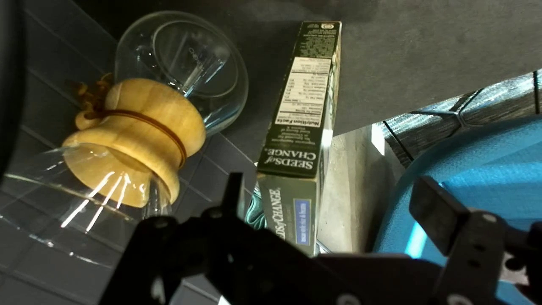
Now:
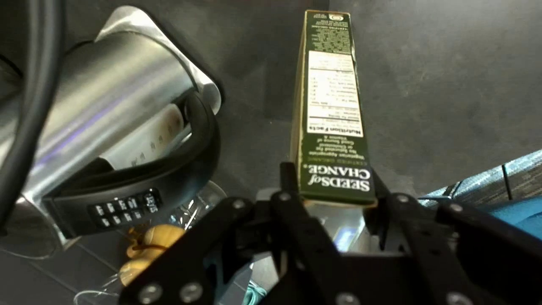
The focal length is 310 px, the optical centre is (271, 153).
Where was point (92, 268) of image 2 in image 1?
[17, 145]
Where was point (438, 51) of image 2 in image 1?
out of view
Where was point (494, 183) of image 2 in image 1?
[508, 100]
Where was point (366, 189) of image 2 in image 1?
moved
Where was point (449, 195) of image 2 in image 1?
[455, 111]
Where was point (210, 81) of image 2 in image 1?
out of view
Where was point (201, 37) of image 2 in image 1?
out of view
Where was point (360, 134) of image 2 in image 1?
moved
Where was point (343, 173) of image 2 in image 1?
moved
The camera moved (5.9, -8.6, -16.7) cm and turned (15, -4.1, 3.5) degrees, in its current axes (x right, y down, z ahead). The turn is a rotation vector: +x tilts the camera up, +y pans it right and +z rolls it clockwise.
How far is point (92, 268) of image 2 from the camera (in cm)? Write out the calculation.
Same point in image 1: (17, 145)
Lens distortion: small
Without the rotation = (17, 145) rotated by (-15, 4.1, -3.5) degrees = (47, 241)
Disparity in x = 47 - 92 = -45 px
Pixels from centre = 47 - 271 = -224 px
Depth = (focal length * move right - pixels from centre * move ahead) / disparity = (310 * 5.9 - (-224) * (-16.7)) / (-45) = (1829 - 3740.8) / (-45) = -1911.8 / (-45) = 42.5 cm
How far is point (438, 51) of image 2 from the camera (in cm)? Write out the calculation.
Same point in image 1: out of view, so can't triangulate
Depth ≈ 31.6 cm
